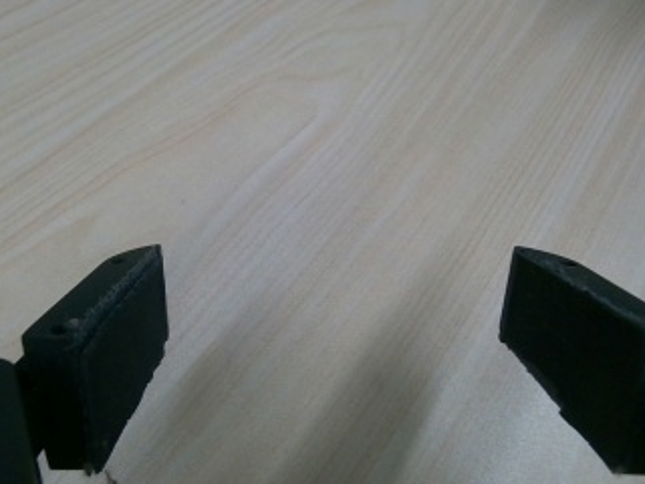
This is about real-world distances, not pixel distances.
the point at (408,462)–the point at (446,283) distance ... 5.4 centimeters
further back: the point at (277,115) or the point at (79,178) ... the point at (277,115)
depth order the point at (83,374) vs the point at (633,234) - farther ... the point at (633,234)
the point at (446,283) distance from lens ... 14.0 centimeters
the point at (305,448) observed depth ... 11.3 centimeters
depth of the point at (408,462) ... 11.4 centimeters
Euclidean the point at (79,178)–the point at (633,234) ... 19.1 centimeters
